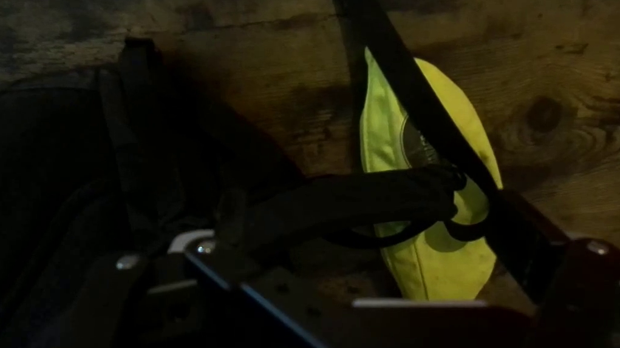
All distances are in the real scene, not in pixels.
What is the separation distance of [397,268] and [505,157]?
116mm

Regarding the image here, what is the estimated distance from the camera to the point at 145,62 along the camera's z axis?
0.800ft

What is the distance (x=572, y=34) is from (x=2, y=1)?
37.7 centimetres

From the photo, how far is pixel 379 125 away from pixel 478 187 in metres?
0.07

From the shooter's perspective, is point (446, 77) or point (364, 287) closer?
point (446, 77)

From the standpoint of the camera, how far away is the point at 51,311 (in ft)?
0.77

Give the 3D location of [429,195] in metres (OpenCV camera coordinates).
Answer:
(0.066, 0.012, 0.253)

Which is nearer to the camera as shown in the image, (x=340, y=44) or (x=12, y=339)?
(x=12, y=339)

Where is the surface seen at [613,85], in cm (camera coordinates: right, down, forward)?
(21.4, -6.3, 32.7)

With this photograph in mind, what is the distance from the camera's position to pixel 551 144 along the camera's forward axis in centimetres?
33.6

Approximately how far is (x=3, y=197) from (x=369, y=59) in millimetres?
229

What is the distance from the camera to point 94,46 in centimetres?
28.5

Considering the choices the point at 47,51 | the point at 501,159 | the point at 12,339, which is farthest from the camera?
the point at 501,159

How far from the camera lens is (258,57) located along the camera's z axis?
0.30 metres

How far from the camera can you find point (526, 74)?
31.9 centimetres

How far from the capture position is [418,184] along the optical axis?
256 mm

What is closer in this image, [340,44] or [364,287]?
[340,44]

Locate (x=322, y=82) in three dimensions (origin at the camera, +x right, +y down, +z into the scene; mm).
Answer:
(8, -63, 306)

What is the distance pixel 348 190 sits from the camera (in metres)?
0.24

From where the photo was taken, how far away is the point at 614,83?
0.33 meters

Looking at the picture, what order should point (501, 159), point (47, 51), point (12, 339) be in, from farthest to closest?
point (501, 159)
point (47, 51)
point (12, 339)

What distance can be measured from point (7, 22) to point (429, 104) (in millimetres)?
271

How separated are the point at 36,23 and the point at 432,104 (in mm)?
255
